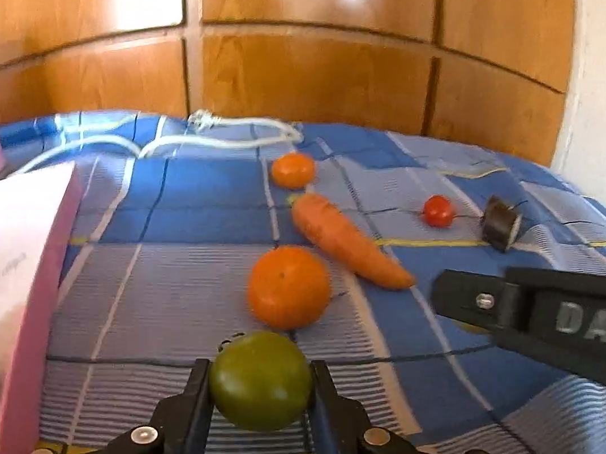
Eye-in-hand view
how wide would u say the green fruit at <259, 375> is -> approx. 3.2 centimeters
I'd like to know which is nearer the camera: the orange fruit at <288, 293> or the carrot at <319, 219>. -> the orange fruit
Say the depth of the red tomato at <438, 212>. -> approx. 25.8 centimeters
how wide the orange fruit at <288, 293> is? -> approx. 4.0 centimeters
